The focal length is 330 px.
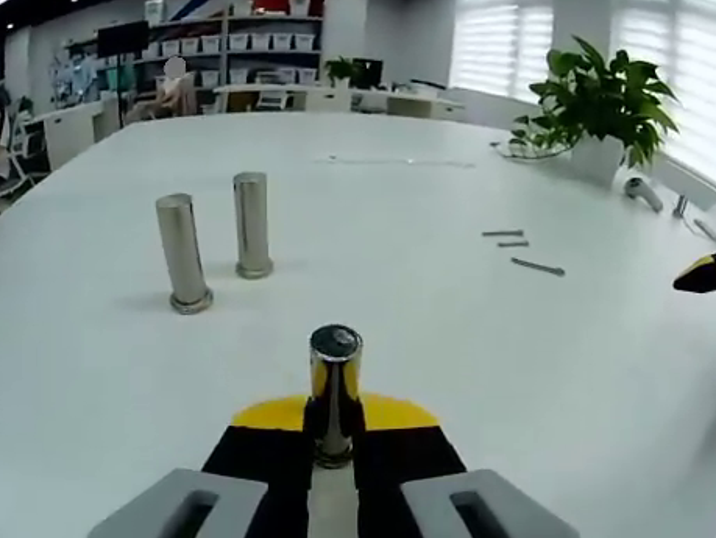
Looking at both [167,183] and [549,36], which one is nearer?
[167,183]

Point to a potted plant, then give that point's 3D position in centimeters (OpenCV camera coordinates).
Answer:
[595, 113], at (56.0, -34.3, 54.8)

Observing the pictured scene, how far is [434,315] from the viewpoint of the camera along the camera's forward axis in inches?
7.64

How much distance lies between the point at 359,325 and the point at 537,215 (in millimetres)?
306

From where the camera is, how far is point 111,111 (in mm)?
2613

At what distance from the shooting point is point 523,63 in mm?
2460

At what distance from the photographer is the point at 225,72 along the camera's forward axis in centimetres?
396.0

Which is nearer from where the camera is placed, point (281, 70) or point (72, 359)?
point (72, 359)

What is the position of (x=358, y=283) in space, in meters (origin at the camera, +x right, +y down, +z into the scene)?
(0.000, 0.009, 0.214)

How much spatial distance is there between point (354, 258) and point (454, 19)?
4.521 m

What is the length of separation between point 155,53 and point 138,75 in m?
0.439

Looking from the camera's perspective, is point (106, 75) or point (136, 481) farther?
point (106, 75)

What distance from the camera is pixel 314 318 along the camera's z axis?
18.1 centimetres

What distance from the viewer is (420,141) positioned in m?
0.675

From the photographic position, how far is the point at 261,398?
133 mm

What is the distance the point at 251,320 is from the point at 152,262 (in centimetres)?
9.9

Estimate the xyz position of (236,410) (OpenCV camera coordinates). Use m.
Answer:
(-0.051, 0.062, 0.125)

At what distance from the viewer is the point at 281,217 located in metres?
0.283
